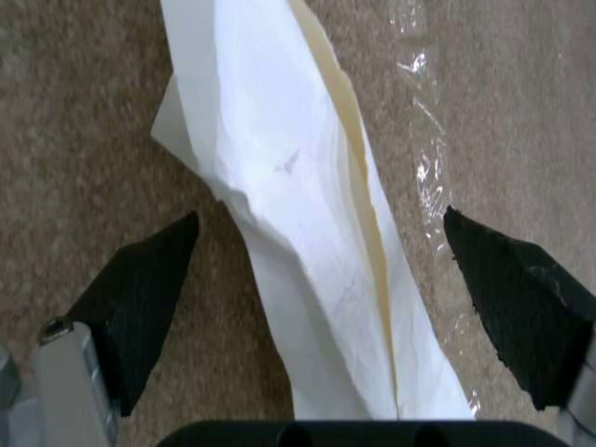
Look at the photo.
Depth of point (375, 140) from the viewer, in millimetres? 190 millimetres.
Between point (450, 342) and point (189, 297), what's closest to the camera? Point (189, 297).
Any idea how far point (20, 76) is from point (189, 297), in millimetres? 78 millimetres.
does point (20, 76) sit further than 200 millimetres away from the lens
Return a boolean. False
